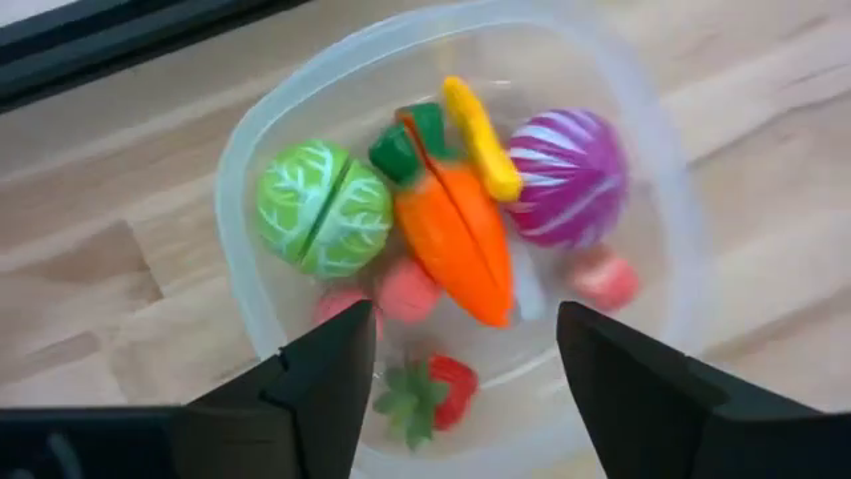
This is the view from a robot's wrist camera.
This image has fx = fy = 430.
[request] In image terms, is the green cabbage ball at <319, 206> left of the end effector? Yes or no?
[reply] yes
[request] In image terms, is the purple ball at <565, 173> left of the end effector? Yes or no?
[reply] no
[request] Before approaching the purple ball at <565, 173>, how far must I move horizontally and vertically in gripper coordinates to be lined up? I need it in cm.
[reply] 4.1 centimeters right; 2.5 centimeters up
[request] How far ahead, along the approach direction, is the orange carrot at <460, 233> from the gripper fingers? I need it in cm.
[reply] 5.5 centimeters
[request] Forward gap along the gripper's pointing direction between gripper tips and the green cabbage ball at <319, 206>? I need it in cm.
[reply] 4.9 centimeters
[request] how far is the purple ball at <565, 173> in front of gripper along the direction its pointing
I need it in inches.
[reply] 2.5 inches
